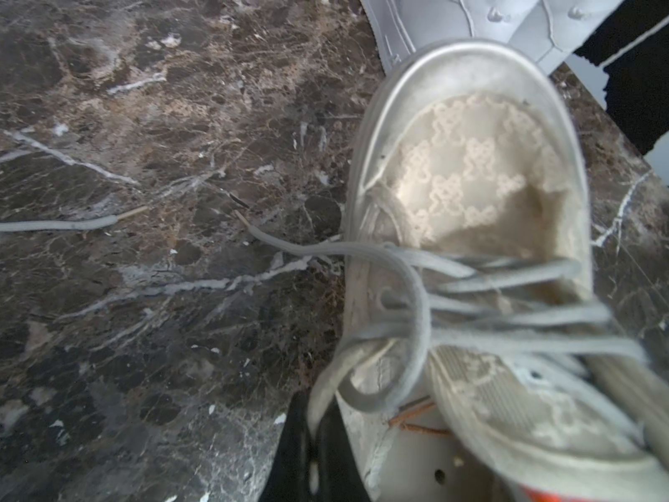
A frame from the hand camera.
range to the spot at 133,477 - 13.7 centimeters
depth at the spot at 600,92 - 43.5 centimeters
nearer item, the spot at 562,418 vs the spot at 616,287 - The spot at 562,418
which nearer the spot at 436,154 vs the spot at 613,252 - The spot at 436,154
the spot at 136,288 distance from viewpoint - 16.0 centimeters
